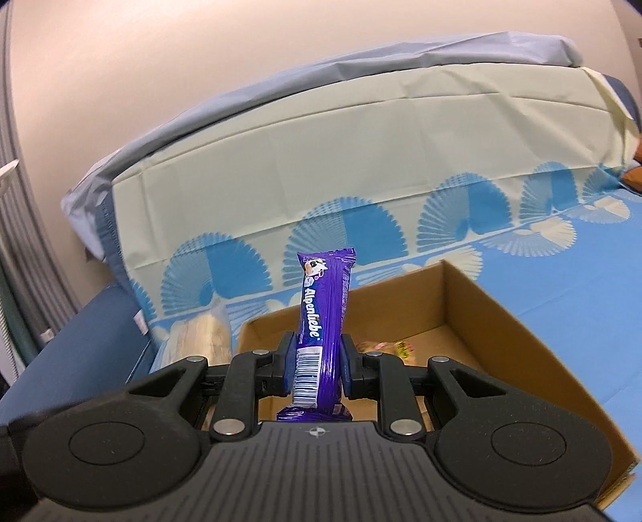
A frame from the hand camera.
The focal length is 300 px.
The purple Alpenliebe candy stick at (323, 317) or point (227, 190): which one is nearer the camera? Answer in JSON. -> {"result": "purple Alpenliebe candy stick at (323, 317)"}
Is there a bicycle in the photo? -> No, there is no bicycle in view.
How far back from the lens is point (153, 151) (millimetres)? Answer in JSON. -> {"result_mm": 601}
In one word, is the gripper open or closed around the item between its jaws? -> Closed
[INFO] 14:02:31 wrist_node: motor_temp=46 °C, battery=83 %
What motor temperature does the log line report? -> The log line reports a motor temperature of 46 °C.
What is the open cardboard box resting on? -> The cardboard box is on a blue surface covered with fabric.
